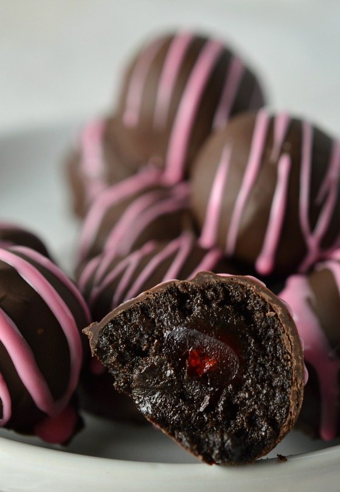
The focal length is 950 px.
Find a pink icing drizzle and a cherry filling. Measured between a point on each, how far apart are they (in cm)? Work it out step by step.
Pink icing drizzle: at (248, 178), depth: about 19.7 cm
Cherry filling: at (201, 356), depth: about 15.3 cm
Difference across the image: about 3.3 cm
Depth difference = 19.7 - 15.3 = 4.4 cm
Total distance = sqrt(difference across the image^2 + depth difference^2) = sqrt(3.3^2 + 4.4^2) = 5.5 cm
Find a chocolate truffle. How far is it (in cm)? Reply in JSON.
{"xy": [207, 364], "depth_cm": 15.2}
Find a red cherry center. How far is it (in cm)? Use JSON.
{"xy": [199, 362], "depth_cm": 15.3}
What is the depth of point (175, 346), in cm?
15.4
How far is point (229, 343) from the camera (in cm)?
15.3
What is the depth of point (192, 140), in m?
0.230
